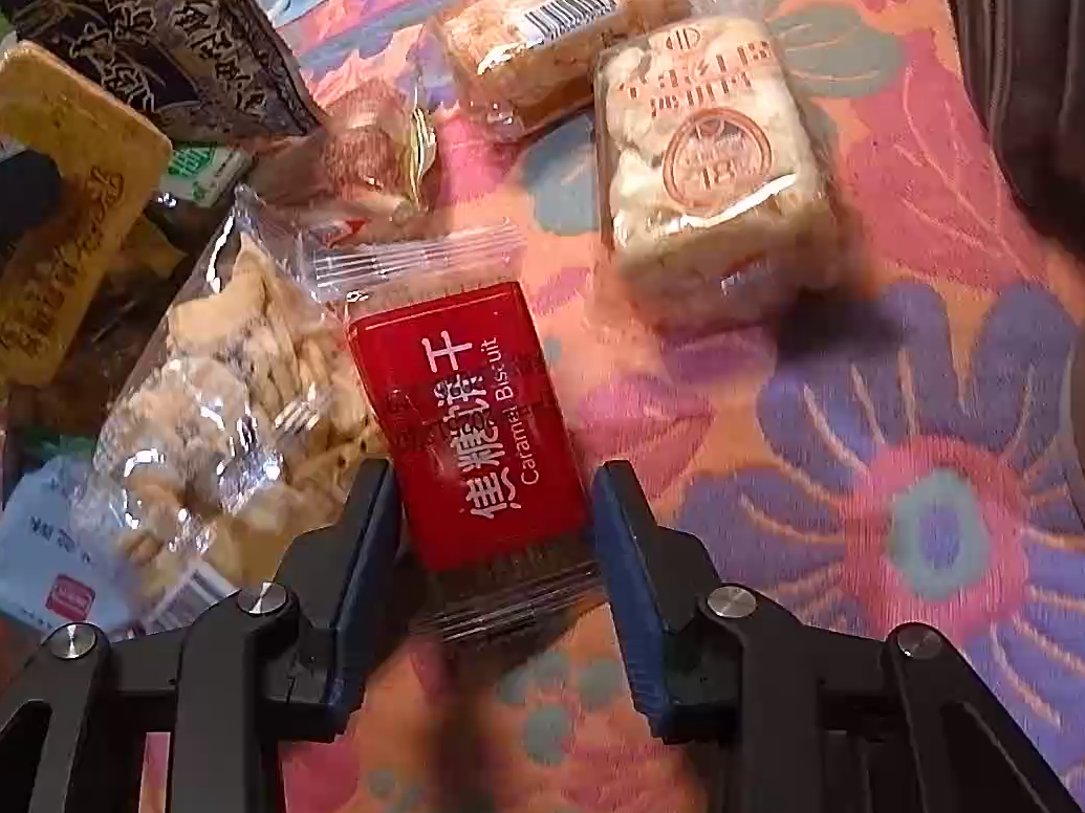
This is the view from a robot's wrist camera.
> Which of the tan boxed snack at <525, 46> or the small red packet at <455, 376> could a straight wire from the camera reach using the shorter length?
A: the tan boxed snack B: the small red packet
B: the small red packet
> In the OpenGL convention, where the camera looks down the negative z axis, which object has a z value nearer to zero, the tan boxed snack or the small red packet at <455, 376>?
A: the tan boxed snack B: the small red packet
B: the small red packet
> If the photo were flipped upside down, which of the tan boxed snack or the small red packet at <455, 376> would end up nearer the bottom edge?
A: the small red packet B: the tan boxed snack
B: the tan boxed snack
